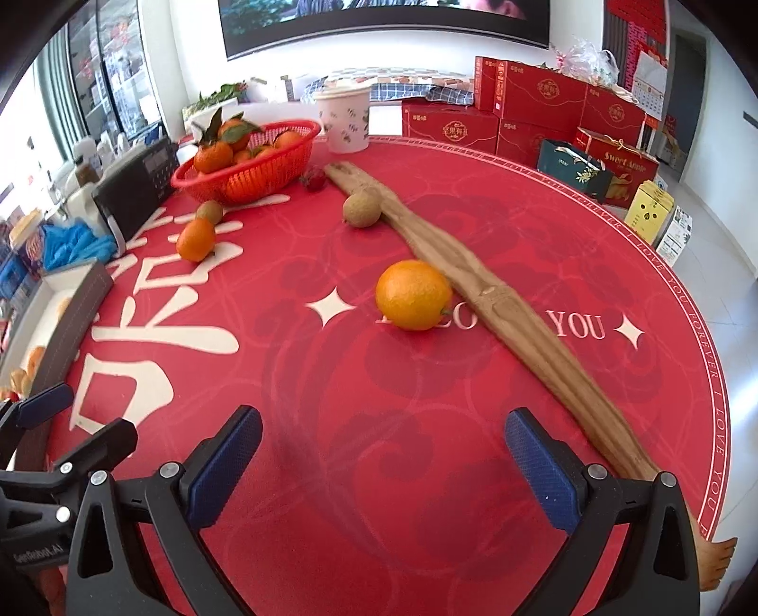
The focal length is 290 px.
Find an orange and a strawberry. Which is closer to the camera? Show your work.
Orange: at (412, 294), depth ≈ 13.0 cm
Strawberry: at (315, 180), depth ≈ 24.3 cm
Compare the depths: 13.0 < 24.3
Closer: orange
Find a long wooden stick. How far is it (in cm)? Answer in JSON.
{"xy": [479, 289], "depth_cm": 15.5}
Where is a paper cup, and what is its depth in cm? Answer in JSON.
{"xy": [343, 122], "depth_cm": 27.7}
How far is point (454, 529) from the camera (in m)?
0.09
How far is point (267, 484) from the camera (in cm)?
10.6
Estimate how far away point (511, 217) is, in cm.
21.3
